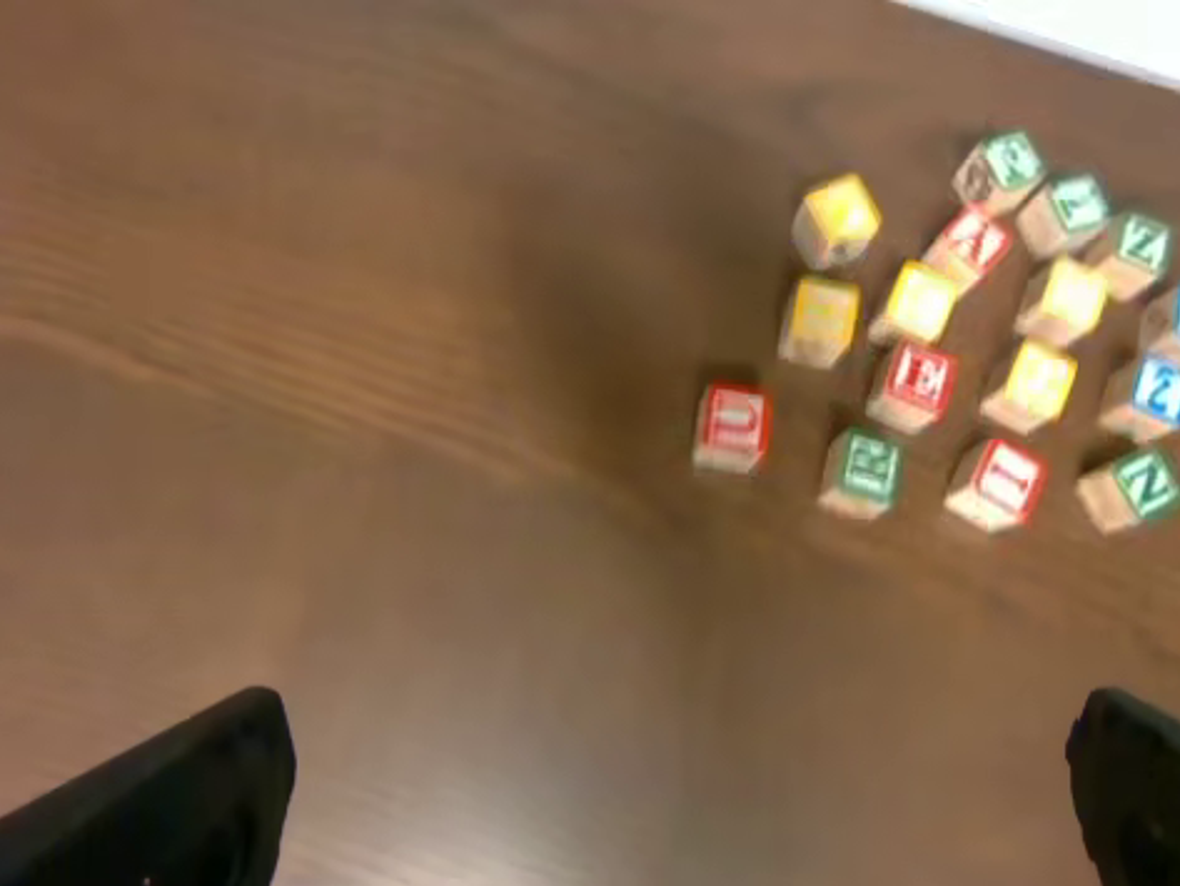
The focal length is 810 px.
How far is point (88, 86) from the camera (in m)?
0.412
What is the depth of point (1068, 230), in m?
0.425
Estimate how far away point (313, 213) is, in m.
0.408
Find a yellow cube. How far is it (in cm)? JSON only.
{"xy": [921, 303], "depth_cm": 40.0}
